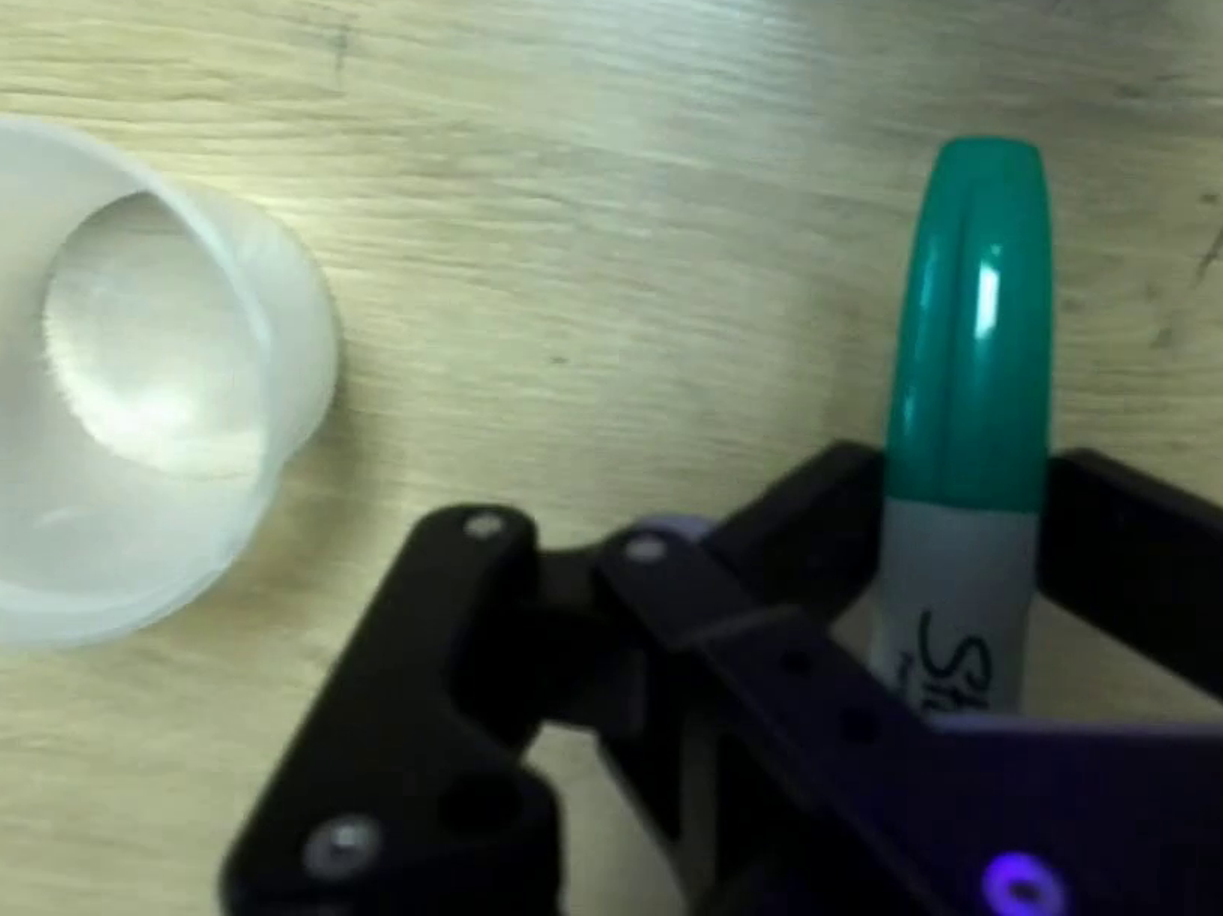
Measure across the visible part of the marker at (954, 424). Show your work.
True size: about 2.1 cm
Edge pixels: (889, 420), (1048, 432)
Apparent size = sqrt((1048 - 889)^2 + (432 - 420)^2) = 159 px
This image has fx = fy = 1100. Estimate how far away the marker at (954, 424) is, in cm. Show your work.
Distance from the camera = focal length * true size / apparent size = 1100 * 2.1 / 159 = 14.5 cm
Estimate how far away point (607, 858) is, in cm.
32.1
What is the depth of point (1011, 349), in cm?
14.4
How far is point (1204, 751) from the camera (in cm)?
9.4
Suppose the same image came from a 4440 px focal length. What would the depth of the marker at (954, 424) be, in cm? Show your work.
Distance from the camera = focal length * true size / apparent size = 4440 * 2.1 / 159 = 58.6 cm
